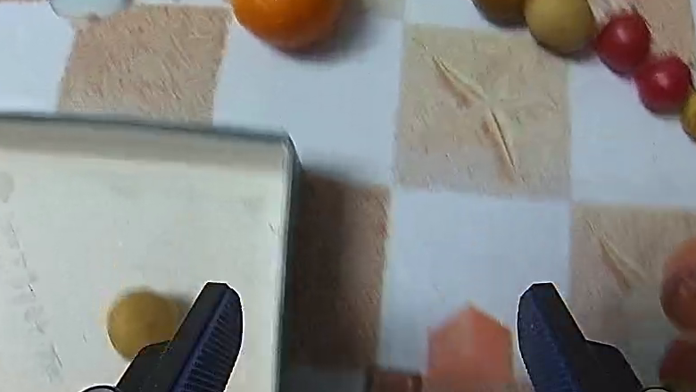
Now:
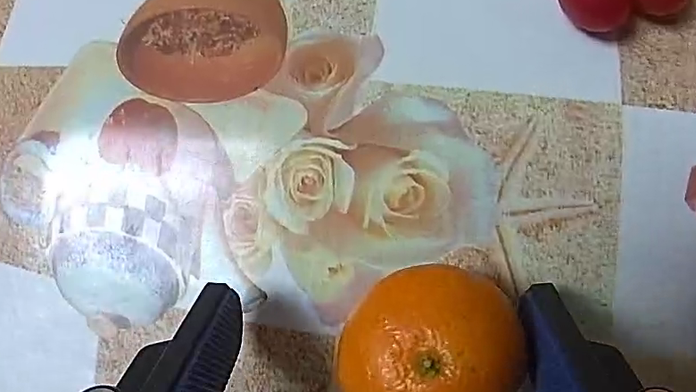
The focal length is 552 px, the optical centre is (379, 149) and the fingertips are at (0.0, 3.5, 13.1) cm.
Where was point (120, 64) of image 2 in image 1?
out of view
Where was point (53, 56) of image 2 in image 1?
out of view
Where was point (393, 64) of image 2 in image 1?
out of view
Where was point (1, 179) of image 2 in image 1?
out of view
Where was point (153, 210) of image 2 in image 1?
out of view
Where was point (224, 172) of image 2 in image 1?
out of view
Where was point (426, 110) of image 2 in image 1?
out of view
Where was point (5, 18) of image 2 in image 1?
out of view
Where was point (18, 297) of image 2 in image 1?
[18, 20]
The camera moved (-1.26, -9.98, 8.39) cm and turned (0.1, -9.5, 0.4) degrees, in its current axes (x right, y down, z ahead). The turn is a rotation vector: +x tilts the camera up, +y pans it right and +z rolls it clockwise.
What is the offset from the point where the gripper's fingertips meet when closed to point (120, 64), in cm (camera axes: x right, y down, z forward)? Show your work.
Match in image 1: out of view, so can't triangulate
Depth by eye: about 15.0 cm
Right of the camera: about -7.7 cm
Down from the camera: about -2.5 cm
From the fingertips = (right, down, depth) - fingertips = (-7.7, -2.5, 15.0) - (0.0, 3.5, 13.1) = (-7.7, -6.0, 1.9) cm
Would closing now pinch that exact spot? no
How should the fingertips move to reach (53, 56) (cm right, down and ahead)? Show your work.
Match in image 1: out of view, so can't triangulate
Depth by eye: about 15.4 cm
Right of the camera: about -10.5 cm
Down from the camera: about -3.0 cm
From the fingertips = (right, down, depth) - fingertips = (-10.5, -3.0, 15.4) - (0.0, 3.5, 13.1) = (-10.5, -6.5, 2.3) cm
Would closing now pinch that exact spot? no
